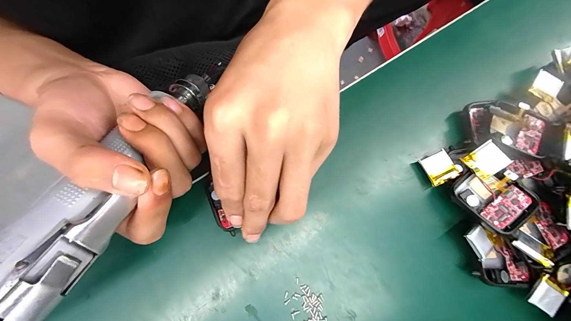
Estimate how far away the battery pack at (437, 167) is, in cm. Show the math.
Opposite edges: (431, 185), (462, 167)
Actual size ≈ 2.6 cm
Size in pixels = √((462 − 431)² + (185 − 167)²) = 36 px
Focal length ≈ 260 px
Distance from the camera = focal length × actual size / size in pixels = 260 × 2.6 / 36 = 18.8 cm
